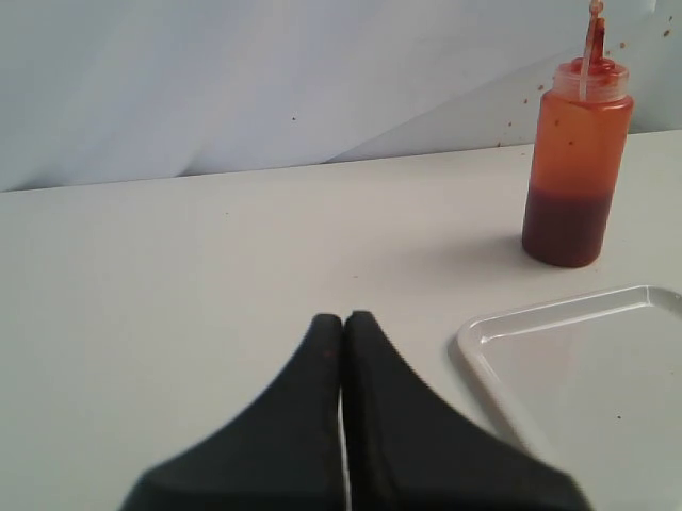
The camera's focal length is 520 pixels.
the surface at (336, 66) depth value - 66 cm
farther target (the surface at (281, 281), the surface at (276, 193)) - The surface at (276, 193)
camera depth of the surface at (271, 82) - 66 cm
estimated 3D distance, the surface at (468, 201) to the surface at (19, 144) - 55 cm
